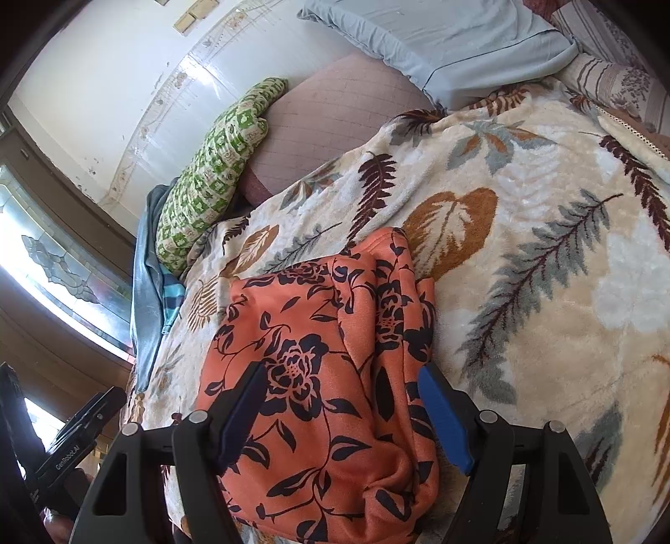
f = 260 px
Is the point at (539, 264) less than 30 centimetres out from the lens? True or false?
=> True.
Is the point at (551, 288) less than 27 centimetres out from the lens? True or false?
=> True.
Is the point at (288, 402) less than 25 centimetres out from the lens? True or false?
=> True.
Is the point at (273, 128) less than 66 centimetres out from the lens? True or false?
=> True.
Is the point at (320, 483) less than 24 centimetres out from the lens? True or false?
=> True.
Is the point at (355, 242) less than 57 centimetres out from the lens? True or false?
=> True.
